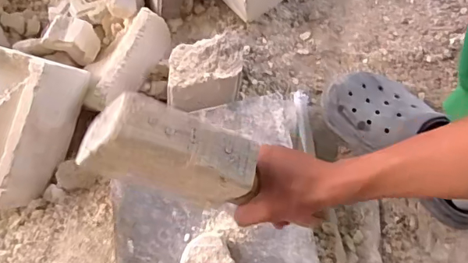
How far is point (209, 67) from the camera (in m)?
0.645
